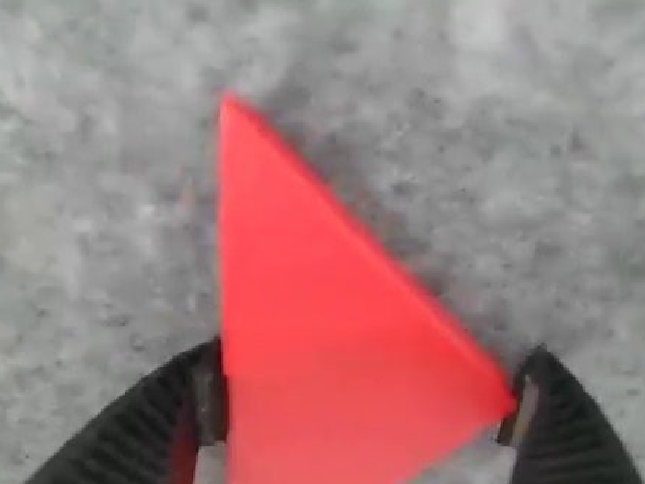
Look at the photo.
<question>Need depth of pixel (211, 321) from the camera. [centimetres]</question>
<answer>Pixel (211, 321) sits about 11.5 centimetres away.</answer>
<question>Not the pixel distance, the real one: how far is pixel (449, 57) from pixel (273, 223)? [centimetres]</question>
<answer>Roughly 3.4 centimetres in a straight line.</answer>
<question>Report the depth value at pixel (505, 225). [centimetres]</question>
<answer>About 10.5 centimetres.</answer>
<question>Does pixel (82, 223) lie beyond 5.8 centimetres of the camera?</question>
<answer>yes</answer>
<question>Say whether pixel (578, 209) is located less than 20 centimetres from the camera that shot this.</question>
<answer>yes</answer>
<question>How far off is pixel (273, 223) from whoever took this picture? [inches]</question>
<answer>I'd estimate 3.9 inches.</answer>
